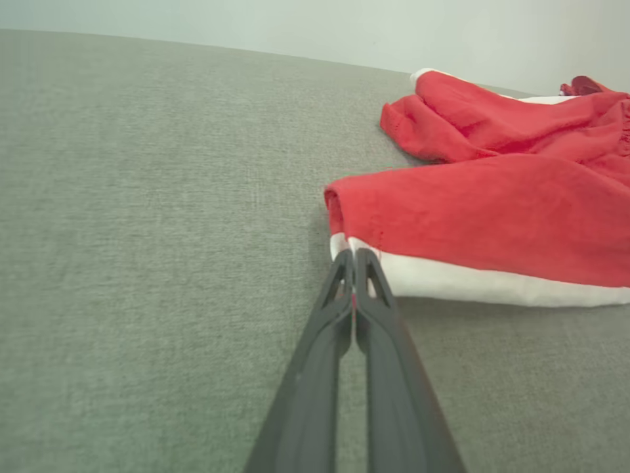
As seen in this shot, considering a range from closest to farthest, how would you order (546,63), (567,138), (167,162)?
(167,162) → (567,138) → (546,63)

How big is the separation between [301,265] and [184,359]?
0.207 ft

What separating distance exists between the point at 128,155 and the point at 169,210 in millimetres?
51

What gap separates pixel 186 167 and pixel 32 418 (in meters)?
0.13

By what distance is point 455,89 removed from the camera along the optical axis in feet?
0.84

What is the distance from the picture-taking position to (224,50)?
0.34 metres

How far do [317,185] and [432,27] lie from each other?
533 mm

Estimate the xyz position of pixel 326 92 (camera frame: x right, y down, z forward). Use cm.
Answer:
(1.1, -12.6, 28.4)

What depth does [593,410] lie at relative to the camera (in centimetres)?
12.9

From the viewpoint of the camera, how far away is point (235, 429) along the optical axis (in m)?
0.11

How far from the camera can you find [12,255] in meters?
0.14

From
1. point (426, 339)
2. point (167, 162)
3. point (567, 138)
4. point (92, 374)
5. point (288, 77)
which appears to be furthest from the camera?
point (288, 77)

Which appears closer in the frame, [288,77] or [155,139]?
[155,139]

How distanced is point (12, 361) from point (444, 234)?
0.18 m

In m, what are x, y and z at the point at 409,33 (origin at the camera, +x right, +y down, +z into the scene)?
(0.167, -0.359, 0.551)

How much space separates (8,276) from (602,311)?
29.8 centimetres

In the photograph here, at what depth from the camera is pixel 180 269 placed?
0.483ft

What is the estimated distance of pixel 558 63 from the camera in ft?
1.98

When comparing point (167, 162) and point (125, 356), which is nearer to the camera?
point (125, 356)

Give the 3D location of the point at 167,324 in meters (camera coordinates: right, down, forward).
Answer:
(-0.059, 0.035, 0.132)

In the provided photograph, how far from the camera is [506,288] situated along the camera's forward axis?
148 millimetres

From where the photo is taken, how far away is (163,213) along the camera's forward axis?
0.17 metres

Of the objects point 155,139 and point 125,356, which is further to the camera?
point 155,139
